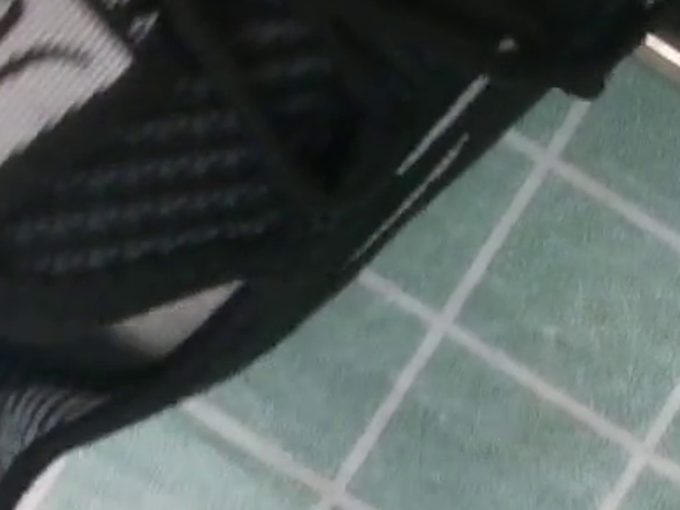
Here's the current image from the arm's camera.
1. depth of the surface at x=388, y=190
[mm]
From the viewpoint of this photo, the surface at x=388, y=190 is 216 mm away.
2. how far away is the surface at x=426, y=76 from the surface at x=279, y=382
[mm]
The distance from the surface at x=279, y=382 to the surface at x=426, y=76 is 122 mm.
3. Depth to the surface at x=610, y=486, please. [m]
The estimated depth of the surface at x=610, y=486 from the camera is 0.311 m.
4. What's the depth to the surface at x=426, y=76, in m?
The surface at x=426, y=76 has a depth from the camera of 0.206 m.
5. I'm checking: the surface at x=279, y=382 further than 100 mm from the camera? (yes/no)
yes
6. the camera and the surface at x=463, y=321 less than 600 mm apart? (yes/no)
yes
